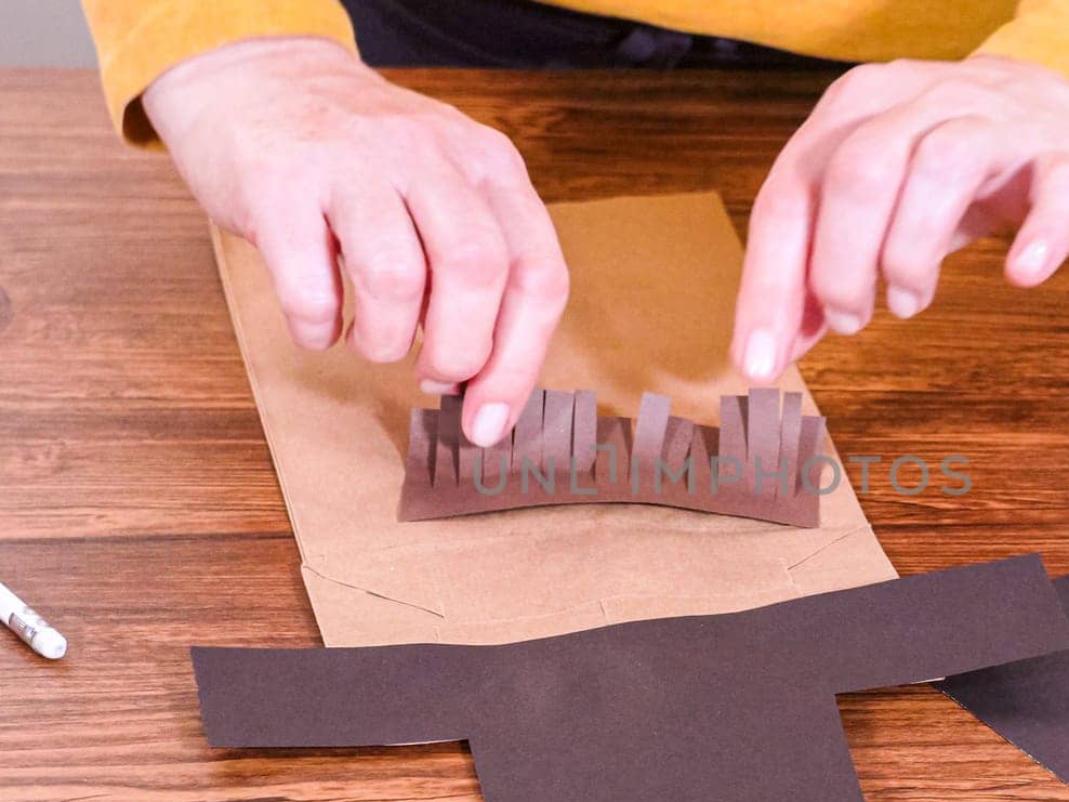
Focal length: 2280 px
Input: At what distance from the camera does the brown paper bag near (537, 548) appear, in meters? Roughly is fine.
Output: The camera is 0.57 m from the brown paper bag near (537, 548).
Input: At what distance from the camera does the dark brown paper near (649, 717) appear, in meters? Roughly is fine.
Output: The camera is 0.52 m from the dark brown paper near (649, 717).
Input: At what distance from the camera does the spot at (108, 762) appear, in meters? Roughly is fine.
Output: The camera is 0.51 m from the spot at (108, 762).
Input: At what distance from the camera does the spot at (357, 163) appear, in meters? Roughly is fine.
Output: The camera is 0.56 m from the spot at (357, 163).
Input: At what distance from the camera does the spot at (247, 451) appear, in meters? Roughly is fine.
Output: The camera is 0.59 m from the spot at (247, 451).
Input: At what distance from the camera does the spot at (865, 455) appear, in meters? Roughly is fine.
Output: The camera is 0.60 m from the spot at (865, 455).
